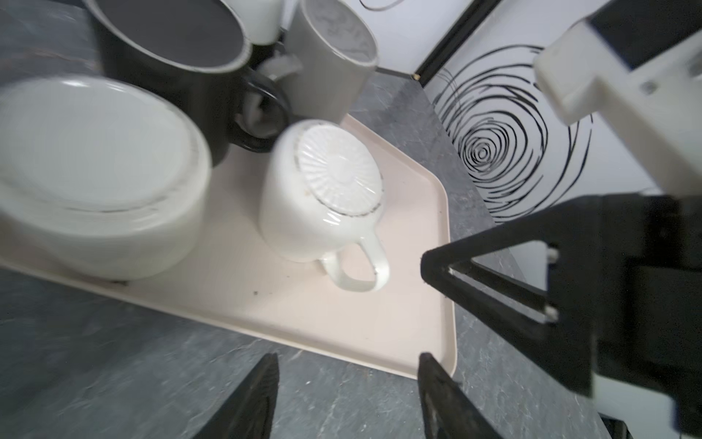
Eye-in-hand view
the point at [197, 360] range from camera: 16.6 cm
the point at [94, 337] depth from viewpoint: 14.5 cm
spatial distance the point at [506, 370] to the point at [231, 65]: 43.1 cm
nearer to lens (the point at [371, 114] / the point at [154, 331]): the point at [154, 331]
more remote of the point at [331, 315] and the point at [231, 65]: the point at [331, 315]
